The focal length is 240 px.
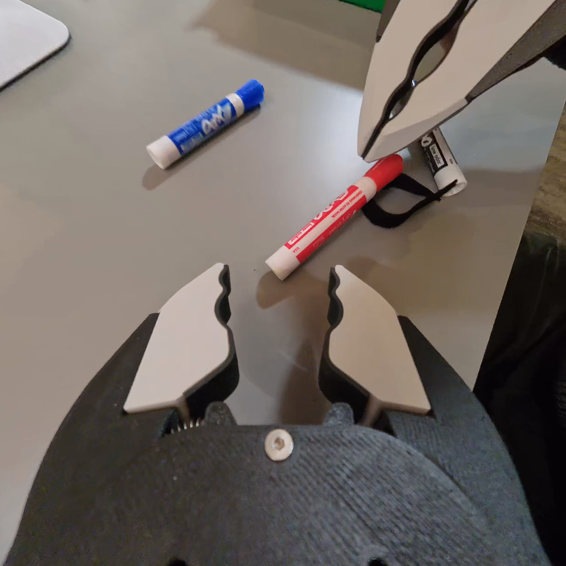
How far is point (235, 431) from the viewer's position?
2.06 inches

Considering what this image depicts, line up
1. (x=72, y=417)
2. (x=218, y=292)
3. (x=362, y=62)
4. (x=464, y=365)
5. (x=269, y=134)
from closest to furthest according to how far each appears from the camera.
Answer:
(x=72, y=417), (x=218, y=292), (x=464, y=365), (x=269, y=134), (x=362, y=62)

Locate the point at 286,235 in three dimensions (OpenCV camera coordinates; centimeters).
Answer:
(0.3, -3.7, 18.7)

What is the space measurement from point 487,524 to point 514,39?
0.179 m

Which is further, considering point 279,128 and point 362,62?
point 362,62

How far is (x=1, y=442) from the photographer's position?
0.139 metres

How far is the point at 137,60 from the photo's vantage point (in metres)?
0.242

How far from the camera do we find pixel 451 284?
0.180 meters

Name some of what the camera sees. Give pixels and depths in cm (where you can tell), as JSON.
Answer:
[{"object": "black band", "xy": [389, 217]}, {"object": "blue marker", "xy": [205, 122], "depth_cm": 19.9}, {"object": "grey table", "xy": [92, 245], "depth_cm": 17.9}, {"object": "black marker", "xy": [441, 162], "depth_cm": 19.6}, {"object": "red marker", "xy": [330, 214], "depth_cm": 16.2}]

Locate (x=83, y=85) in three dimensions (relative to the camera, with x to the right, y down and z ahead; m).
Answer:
(-0.191, -0.189, 0.228)

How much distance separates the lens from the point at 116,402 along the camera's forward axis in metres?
0.062

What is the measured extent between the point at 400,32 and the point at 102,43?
0.302 m

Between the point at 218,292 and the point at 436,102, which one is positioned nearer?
the point at 218,292

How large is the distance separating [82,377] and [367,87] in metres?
0.251

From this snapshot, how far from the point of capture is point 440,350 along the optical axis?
0.165 m

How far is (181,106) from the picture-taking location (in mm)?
225

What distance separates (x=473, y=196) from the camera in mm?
205

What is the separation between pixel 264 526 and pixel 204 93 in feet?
1.000
